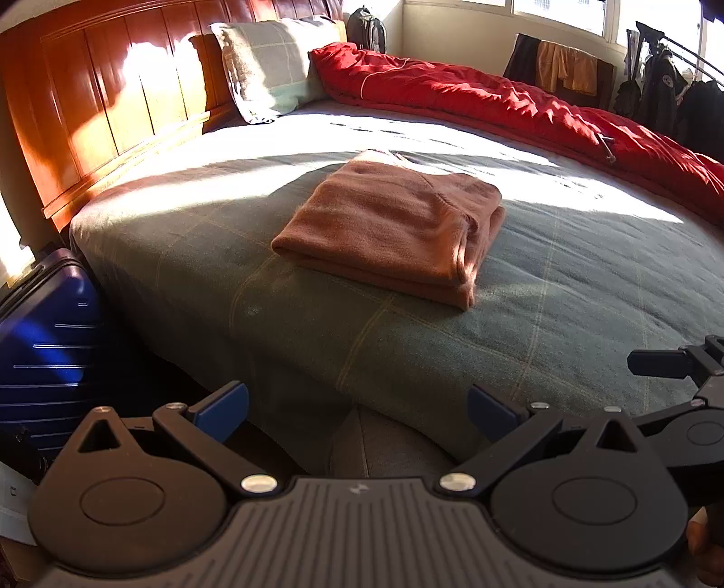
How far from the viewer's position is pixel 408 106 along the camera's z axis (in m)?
0.923

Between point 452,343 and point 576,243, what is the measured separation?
31.2 cm

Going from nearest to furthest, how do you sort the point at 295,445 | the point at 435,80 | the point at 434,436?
the point at 434,436
the point at 295,445
the point at 435,80

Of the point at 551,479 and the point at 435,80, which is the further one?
the point at 435,80

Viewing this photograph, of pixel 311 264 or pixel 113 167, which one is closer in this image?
pixel 311 264

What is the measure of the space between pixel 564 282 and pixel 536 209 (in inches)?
7.65

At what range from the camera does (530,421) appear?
0.081m

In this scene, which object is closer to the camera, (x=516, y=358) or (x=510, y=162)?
(x=516, y=358)

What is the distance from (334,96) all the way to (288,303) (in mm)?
1008

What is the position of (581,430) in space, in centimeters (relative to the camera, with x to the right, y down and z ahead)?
(6.2, 3.5, 7.4)

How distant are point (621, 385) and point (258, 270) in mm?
436

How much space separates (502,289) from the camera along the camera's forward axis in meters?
0.367

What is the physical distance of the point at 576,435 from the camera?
75mm

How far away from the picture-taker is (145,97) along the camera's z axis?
63.9cm

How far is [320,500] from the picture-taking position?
0.183 feet

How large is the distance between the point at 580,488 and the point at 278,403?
16.45 inches

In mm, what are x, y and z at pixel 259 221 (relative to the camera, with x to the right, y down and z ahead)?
(-142, -120, 459)

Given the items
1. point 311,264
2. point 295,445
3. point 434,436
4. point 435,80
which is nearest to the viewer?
point 434,436

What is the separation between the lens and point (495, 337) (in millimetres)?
321

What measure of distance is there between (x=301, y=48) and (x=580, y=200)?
988 mm

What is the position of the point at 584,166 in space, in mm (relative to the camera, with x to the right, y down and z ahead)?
(623, -384, 719)

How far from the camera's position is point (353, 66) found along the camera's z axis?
0.975m

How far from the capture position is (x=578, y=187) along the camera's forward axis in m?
0.609
